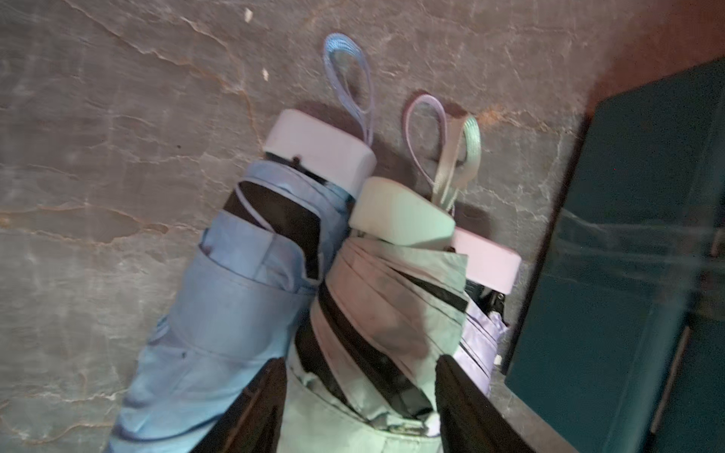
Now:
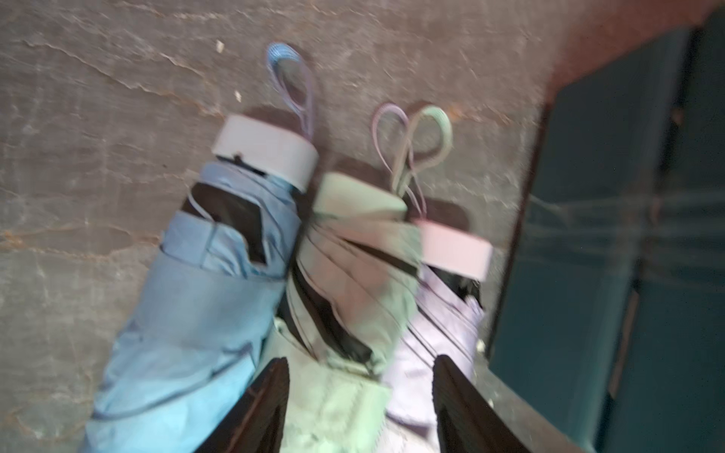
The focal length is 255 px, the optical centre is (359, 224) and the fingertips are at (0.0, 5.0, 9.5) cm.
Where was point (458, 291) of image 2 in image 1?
[479, 302]
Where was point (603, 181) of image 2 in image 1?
[654, 204]
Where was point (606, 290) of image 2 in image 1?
[654, 320]
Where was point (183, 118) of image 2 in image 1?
[202, 93]
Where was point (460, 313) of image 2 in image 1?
[482, 326]
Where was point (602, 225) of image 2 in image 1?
[649, 251]
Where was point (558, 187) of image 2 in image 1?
[599, 205]
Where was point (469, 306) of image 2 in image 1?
[491, 320]
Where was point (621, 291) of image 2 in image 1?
[672, 323]
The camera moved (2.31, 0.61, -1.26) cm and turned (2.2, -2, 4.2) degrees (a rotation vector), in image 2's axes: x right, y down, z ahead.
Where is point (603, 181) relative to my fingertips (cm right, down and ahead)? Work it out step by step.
Same point in image 1: (654, 204)
Lens distortion: small
Corrected for the turn = (654, 204) rotated by (-2.2, 2, -4.2) degrees = (672, 190)
Parallax in x = 672 - 603 = 69 px
Pixels from centre = 672 - 359 = 313 px
Depth = (focal length * move right - pixels from centre * move ahead) / parallax = (255 * 2.31 - 313 * (-1.26)) / 69 = (589.05 - (-394.38)) / 69 = 983.43 / 69 = 14.3 cm
Right of the camera = (x - centre x) * depth / focal length = (603 - 359) * 14.3 / 255 = 13.7 cm
Down from the camera = (y - centre y) * depth / focal length = (181 - 224) * 14.3 / 255 = -2.4 cm
Offset = (right, down, depth) - fingertips = (13.7, -2.4, 14.3) - (0.0, 5.0, 9.5) = (13.7, -7.4, 4.8) cm
Would the fingertips close on that exact spot? no
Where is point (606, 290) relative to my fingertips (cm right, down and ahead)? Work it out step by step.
Same point in image 1: (654, 320)
Lens distortion: small
Corrected for the turn = (654, 320) rotated by (-2.2, 2, -4.2) degrees = (687, 312)
Parallax in x = 687 - 606 = 81 px
Pixels from centre = 687 - 359 = 328 px
Depth = (focal length * move right - pixels from centre * move ahead) / parallax = (255 * 2.31 - 328 * (-1.26)) / 81 = (589.05 - (-413.28)) / 81 = 1002.33 / 81 = 12.4 cm
Right of the camera ~ 12.1 cm
Down from the camera ~ 3.0 cm
Offset = (right, down, depth) - fingertips = (12.1, 3.0, 12.4) - (0.0, 5.0, 9.5) = (12.1, -2.0, 2.9) cm
Would the fingertips close on that exact spot? no
